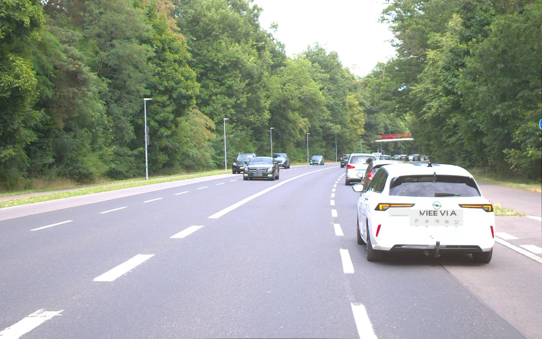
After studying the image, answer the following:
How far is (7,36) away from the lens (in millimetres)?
35471

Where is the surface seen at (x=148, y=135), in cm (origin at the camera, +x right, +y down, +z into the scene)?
(-982, -250, 7839)

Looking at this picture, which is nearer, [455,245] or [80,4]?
[455,245]

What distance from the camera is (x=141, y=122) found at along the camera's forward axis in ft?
241

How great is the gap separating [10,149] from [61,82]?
13.1m

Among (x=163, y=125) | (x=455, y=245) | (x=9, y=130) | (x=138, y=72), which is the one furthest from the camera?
(x=163, y=125)

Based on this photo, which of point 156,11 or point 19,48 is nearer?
point 19,48

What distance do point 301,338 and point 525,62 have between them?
140 ft

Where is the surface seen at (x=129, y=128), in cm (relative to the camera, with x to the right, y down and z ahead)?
(-1047, -279, 7251)

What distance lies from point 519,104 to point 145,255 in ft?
127

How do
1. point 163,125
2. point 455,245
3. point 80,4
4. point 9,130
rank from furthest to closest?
point 163,125 → point 80,4 → point 9,130 → point 455,245

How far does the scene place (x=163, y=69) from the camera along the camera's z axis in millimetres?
71676

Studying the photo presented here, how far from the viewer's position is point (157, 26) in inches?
2576

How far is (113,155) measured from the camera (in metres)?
62.4

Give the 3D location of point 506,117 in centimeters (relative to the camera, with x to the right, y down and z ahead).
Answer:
(1274, -260, 5191)

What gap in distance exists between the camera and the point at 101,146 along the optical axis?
5990 cm

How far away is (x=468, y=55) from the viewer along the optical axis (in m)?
61.6

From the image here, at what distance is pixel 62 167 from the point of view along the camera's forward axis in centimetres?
5308

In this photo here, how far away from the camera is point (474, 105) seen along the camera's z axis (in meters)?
57.8

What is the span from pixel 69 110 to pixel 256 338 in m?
44.8

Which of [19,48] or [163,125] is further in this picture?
[163,125]

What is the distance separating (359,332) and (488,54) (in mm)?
42424

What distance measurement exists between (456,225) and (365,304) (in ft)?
9.97
